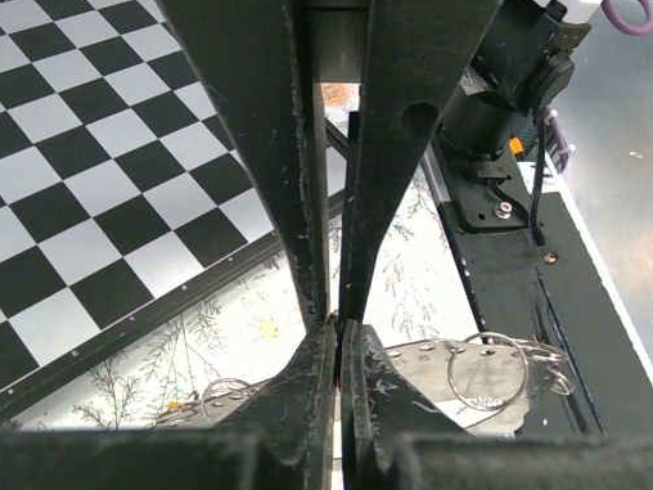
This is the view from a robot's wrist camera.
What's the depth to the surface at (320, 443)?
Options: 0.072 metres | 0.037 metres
0.072 metres
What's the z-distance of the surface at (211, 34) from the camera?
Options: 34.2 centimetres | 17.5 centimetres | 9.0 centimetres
9.0 centimetres
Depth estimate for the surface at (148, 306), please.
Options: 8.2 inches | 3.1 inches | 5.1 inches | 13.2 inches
13.2 inches
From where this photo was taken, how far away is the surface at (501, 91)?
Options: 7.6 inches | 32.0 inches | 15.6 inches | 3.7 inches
15.6 inches
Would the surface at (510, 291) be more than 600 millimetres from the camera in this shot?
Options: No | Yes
No
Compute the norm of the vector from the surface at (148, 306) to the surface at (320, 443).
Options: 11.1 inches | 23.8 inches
11.1 inches
